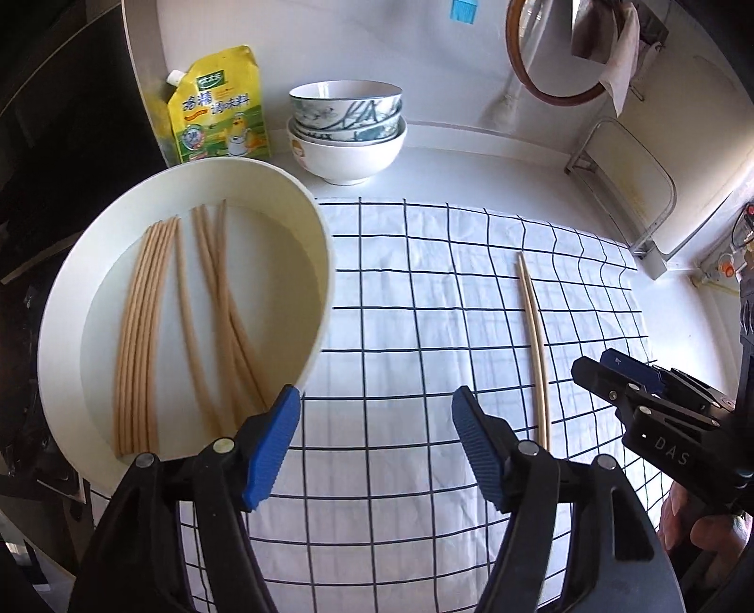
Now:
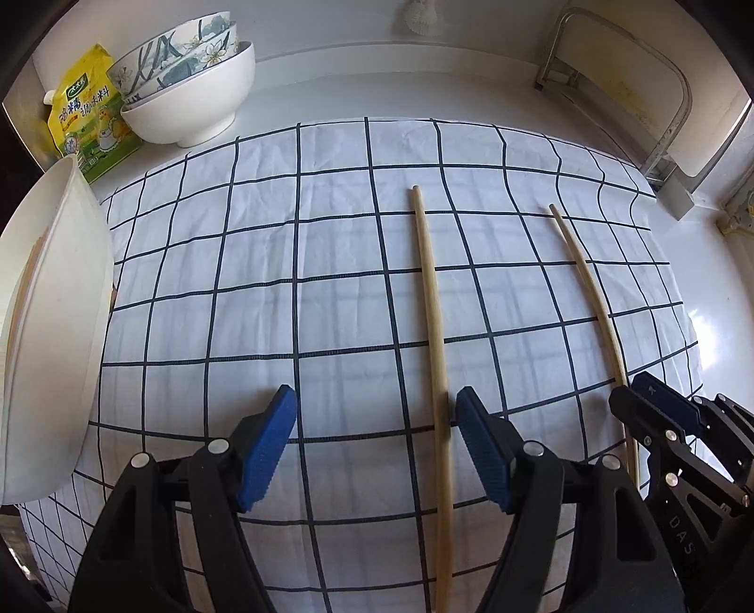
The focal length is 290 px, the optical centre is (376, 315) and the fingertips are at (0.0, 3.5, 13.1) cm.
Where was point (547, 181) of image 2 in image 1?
[573, 261]
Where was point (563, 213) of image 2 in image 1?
[580, 281]
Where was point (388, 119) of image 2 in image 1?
[497, 214]
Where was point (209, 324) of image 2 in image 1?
[415, 328]
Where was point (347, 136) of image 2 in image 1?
[478, 223]
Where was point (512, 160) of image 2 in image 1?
[558, 248]
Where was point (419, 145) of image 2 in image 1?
[513, 236]
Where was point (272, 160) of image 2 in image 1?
[432, 226]
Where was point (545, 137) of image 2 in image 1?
[576, 232]
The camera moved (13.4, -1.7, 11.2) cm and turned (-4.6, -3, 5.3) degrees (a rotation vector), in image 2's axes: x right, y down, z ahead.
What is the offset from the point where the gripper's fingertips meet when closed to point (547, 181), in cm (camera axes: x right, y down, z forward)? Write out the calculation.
In image 1: (573, 261)
Lens distortion: too large to triangulate
Depth ≈ 17.4 cm
Right of the camera ≈ 13.0 cm
Down from the camera ≈ -10.2 cm
Offset = (right, down, depth) - fingertips = (13.0, -10.2, 17.4) - (0.0, 3.5, 13.1) = (13.0, -13.7, 4.3) cm
Is that point where the fingertips would close? no
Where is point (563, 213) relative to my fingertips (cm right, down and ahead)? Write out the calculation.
In image 1: (580, 281)
Lens distortion: too large to triangulate
Depth ≈ 17.0 cm
Right of the camera ≈ 13.7 cm
Down from the camera ≈ -7.5 cm
Offset = (right, down, depth) - fingertips = (13.7, -7.5, 17.0) - (0.0, 3.5, 13.1) = (13.7, -11.0, 3.9) cm
Is that point where the fingertips would close? no
